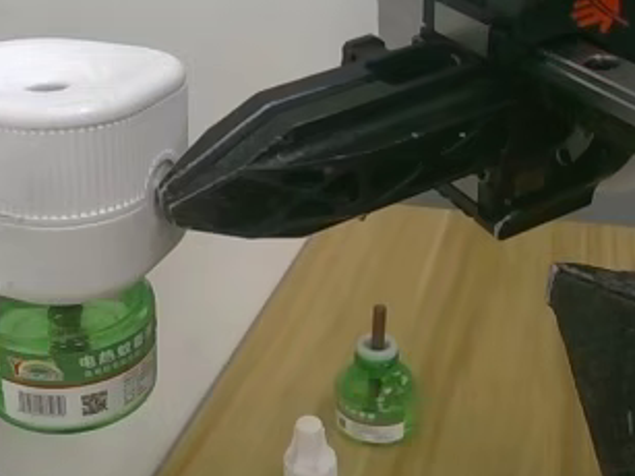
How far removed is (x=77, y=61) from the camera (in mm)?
175

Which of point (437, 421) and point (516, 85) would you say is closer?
point (516, 85)

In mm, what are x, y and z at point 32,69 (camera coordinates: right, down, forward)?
(-61, -36, 172)

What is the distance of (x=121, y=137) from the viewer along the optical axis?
15.3 cm

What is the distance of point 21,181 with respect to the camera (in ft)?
0.499

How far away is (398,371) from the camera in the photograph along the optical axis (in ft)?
1.378

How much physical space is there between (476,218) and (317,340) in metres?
0.313

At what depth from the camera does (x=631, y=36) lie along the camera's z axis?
182 mm

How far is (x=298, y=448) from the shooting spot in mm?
383

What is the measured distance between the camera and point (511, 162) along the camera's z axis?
0.185 m

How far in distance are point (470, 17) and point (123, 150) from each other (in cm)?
7.8

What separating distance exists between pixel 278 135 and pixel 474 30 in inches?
1.95

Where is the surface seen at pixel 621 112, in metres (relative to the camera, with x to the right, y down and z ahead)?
(0.056, -0.023, 0.159)

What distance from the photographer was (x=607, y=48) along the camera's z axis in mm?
178

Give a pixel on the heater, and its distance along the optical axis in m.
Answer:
(42, 160), 0.150 m

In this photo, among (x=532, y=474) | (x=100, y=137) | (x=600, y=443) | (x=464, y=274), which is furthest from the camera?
(x=464, y=274)

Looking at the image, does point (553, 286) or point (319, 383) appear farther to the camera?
point (319, 383)

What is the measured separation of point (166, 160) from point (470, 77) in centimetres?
6.5
